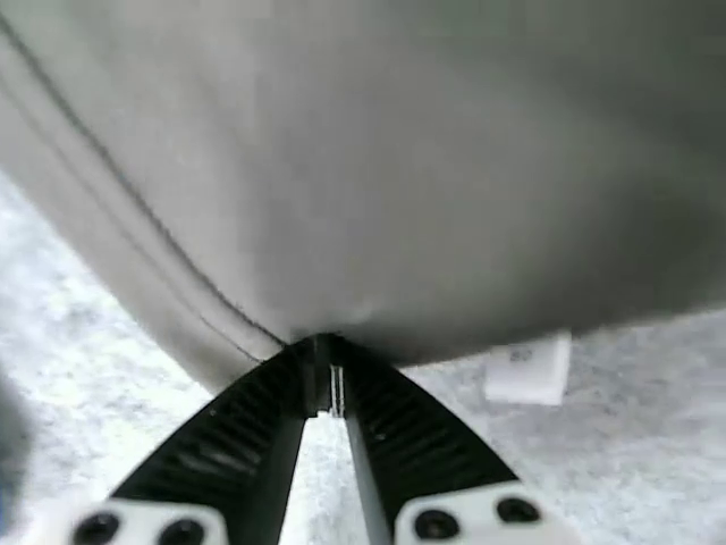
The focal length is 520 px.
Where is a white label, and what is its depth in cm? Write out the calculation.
Position in the image: (528, 369)
Endpoints: (482, 379), (568, 368)
Size in the image = √((568 - 482)² + (379 - 368)²) = 87 px
Real size ≈ 2.3 cm
Depth = focal length × real size / size in the image = 520 × 2.3 / 87 = 13.7 cm
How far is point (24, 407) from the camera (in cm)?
14.3
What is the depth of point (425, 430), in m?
0.124
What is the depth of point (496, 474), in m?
0.111
